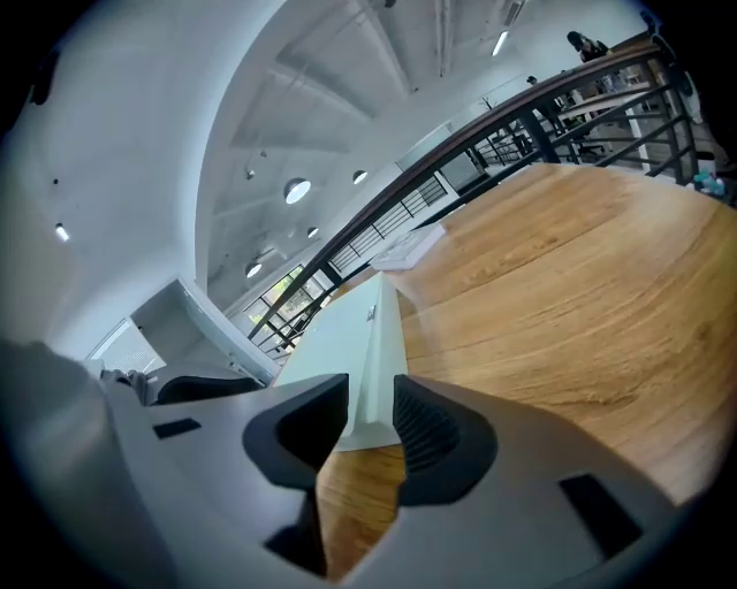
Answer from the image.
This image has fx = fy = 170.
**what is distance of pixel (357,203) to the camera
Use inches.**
270.3 inches

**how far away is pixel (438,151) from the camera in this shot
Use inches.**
21.7 inches

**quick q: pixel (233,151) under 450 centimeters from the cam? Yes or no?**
yes

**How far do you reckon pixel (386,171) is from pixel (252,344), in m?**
7.034 meters

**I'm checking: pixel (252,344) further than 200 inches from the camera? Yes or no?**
no

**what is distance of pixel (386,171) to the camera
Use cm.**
597.4 centimeters

